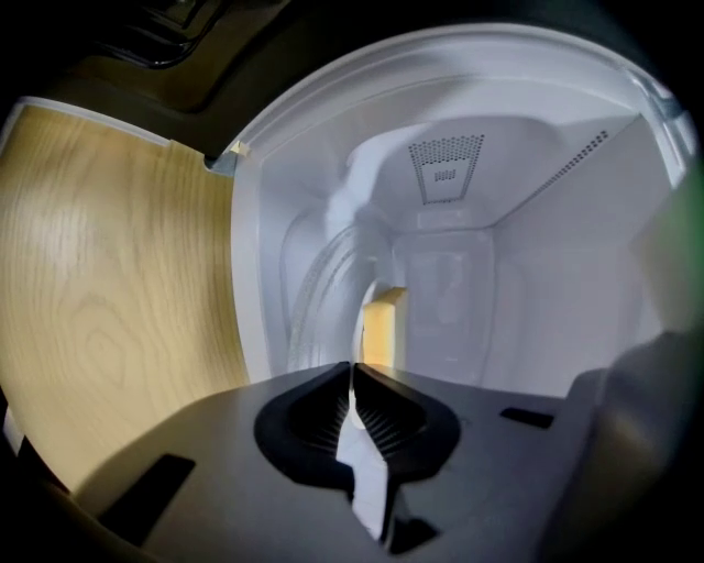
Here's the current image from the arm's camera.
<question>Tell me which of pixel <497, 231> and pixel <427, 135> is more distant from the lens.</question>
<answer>pixel <497, 231></answer>
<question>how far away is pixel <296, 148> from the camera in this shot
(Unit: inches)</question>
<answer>2.6</answer>
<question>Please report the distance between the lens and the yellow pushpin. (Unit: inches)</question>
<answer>Not in frame.</answer>
